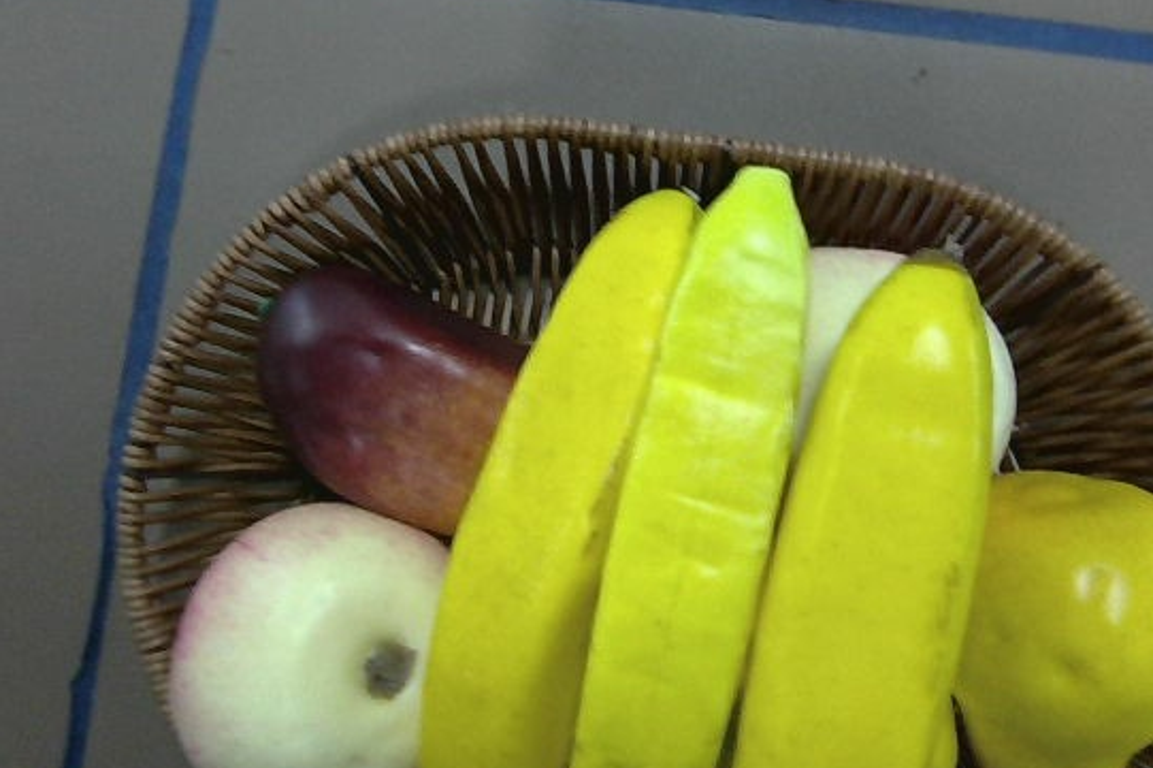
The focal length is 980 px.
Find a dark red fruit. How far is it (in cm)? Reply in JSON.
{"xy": [386, 395], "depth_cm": 26.5}
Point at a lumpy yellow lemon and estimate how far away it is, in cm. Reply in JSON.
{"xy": [1087, 628], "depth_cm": 22.5}
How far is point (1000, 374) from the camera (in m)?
0.24
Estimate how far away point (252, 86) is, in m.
0.34
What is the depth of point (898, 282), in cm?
21.8
